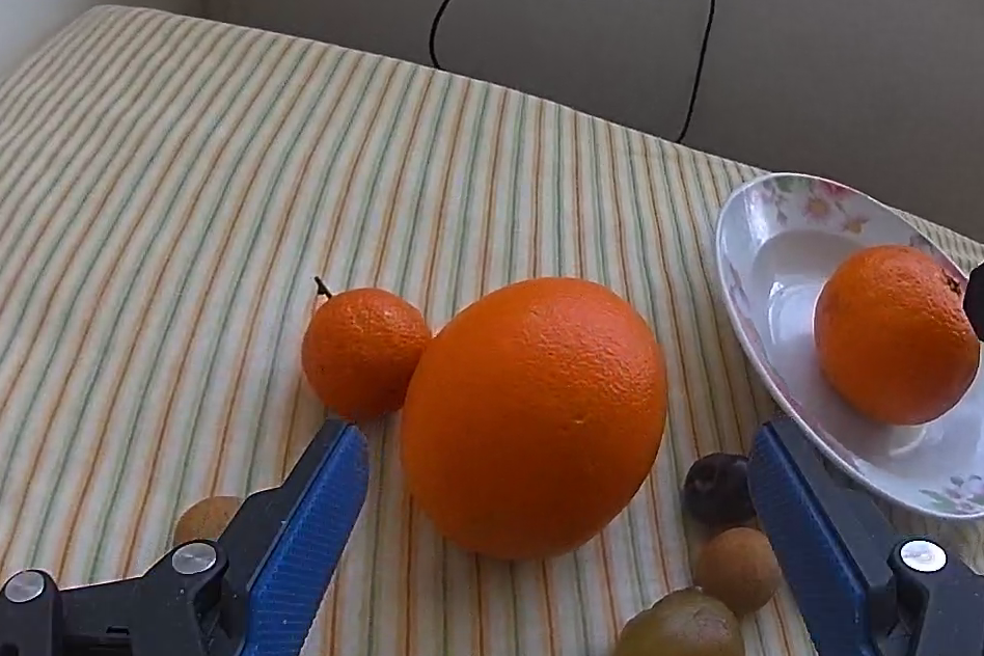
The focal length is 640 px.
If the aim is to nudge the small mandarin at pixel (364,350) so it ends up further from the bigger orange at pixel (536,417), should the gripper contact the small mandarin at pixel (364,350) on its left or right side from the camera's perspective?
right
Suppose the frame were flipped horizontally; would the bigger orange at pixel (536,417) then be rightward of the small mandarin at pixel (364,350)?
no
If you were moving the floral white plate at pixel (977,454) instead, would you move it right or left, as the camera sees it, to put it dead centre?
left
